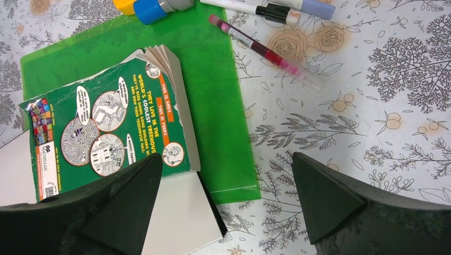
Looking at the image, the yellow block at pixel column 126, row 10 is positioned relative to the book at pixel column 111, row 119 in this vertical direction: up.
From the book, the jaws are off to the right as seen in the photo.
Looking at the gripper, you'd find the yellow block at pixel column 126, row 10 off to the left in this shot.
